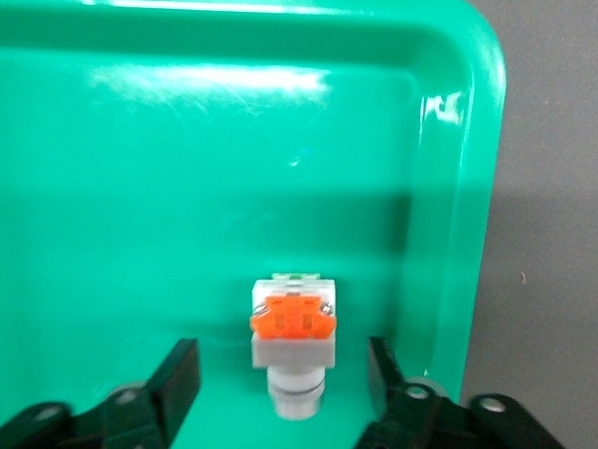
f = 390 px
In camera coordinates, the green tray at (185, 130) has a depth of 18.0 cm.
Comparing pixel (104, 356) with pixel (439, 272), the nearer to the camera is pixel (439, 272).
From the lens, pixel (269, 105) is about 17.5 cm away.
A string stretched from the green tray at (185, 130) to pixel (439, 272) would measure 13.0 cm.
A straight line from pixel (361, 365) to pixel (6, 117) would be 21.1 cm long.
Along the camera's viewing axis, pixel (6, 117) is 18.2 cm out.
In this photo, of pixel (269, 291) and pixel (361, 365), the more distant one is pixel (361, 365).
